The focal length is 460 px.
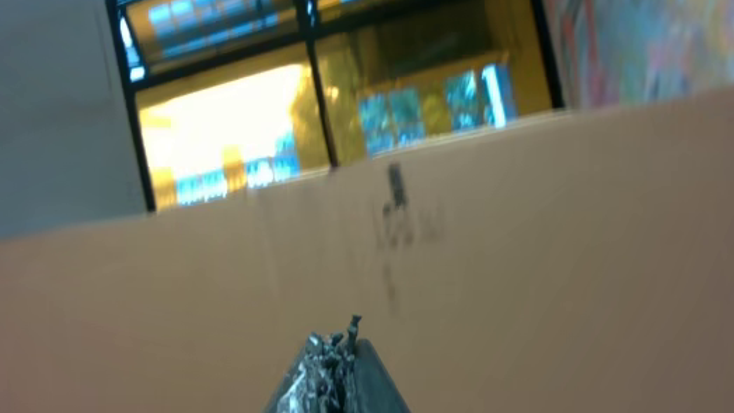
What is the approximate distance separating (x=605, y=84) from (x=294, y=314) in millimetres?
1746

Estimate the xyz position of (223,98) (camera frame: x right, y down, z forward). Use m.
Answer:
(-0.914, -0.685, 2.824)

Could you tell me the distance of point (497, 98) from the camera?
268.4cm

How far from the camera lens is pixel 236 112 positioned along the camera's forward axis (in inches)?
110.87

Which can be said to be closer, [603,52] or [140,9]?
[603,52]

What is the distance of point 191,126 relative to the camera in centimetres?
286.5

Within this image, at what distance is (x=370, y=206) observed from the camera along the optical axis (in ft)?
2.366

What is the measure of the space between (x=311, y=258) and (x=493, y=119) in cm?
220.7

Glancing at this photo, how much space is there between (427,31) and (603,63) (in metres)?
1.096

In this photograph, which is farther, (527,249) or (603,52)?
(603,52)

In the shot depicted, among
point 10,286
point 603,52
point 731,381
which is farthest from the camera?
point 603,52

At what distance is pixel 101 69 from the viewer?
274.4 cm

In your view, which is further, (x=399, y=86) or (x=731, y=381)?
(x=399, y=86)

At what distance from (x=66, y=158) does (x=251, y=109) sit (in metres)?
1.242

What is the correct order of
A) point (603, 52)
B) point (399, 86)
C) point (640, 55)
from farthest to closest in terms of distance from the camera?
point (399, 86) → point (603, 52) → point (640, 55)

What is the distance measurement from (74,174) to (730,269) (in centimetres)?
322.2

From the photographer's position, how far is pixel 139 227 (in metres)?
0.809

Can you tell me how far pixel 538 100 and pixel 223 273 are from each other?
2.371 metres

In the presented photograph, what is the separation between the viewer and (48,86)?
2788mm

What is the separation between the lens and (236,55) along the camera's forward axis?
109.75 inches

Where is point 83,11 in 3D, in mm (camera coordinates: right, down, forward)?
(-1793, -1229, 2729)

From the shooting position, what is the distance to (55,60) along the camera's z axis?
109.15 inches

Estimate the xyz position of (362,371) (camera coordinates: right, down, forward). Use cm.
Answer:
(-0.1, 2.7, 7.6)
